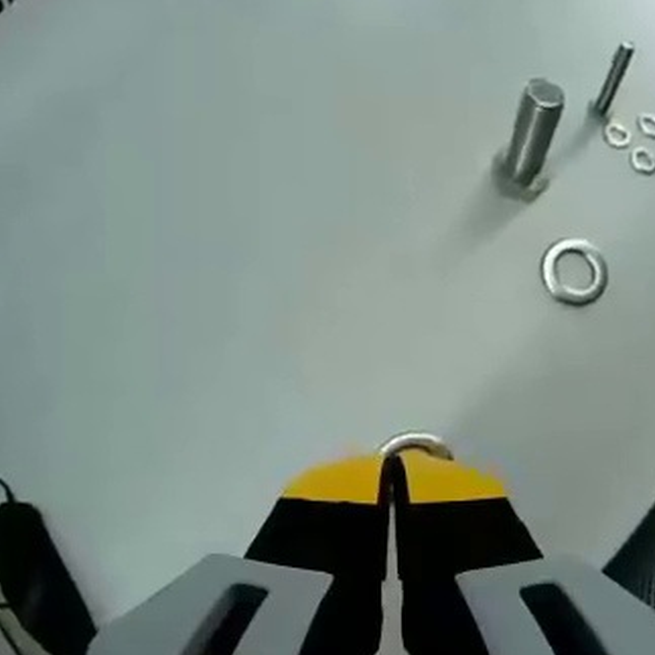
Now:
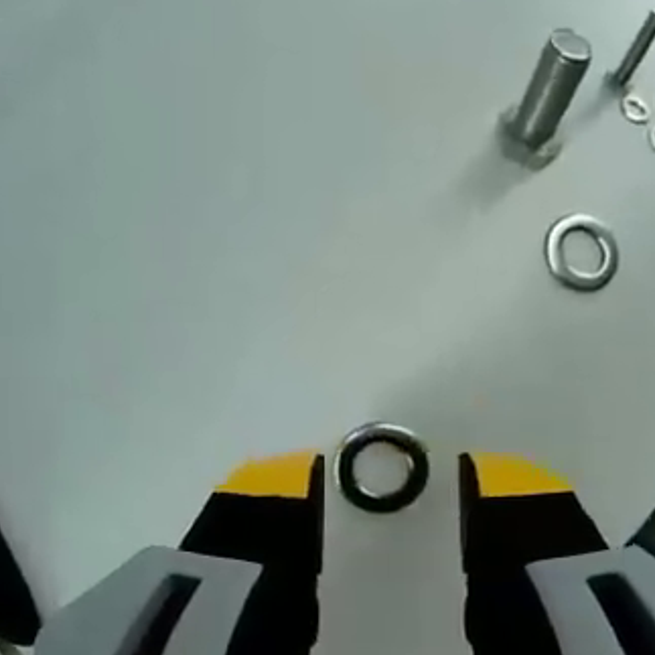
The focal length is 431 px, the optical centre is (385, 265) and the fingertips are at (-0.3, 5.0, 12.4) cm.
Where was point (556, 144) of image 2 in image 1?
[544, 179]
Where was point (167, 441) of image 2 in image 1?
[213, 468]
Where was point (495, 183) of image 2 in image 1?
[494, 219]
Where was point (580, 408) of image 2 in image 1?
[582, 411]
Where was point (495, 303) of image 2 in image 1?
[500, 324]
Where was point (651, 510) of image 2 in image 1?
[649, 508]
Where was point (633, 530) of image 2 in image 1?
[631, 529]
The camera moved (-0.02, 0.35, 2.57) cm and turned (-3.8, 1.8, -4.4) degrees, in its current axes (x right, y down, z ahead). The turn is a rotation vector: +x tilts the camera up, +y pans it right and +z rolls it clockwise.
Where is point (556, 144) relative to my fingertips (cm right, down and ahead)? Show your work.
Same point in image 1: (544, 179)
Lens distortion: too large to triangulate
Estimated depth ≈ 18.7 cm
Right of the camera ≈ 8.1 cm
Down from the camera ≈ -5.7 cm
From the fingertips = (right, down, depth) - fingertips = (8.1, -5.7, 18.7) - (-0.3, 5.0, 12.4) = (8.4, -10.7, 6.3) cm
Would the fingertips close on that exact spot? no
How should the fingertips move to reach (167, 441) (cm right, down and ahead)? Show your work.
Same point in image 1: (213, 468)
Lens distortion: too large to triangulate
Estimated depth ≈ 15.6 cm
Right of the camera ≈ -9.3 cm
Down from the camera ≈ 7.5 cm
From the fingertips = (right, down, depth) - fingertips = (-9.3, 7.5, 15.6) - (-0.3, 5.0, 12.4) = (-9.0, 2.5, 3.2) cm
Would the fingertips close on that exact spot? no
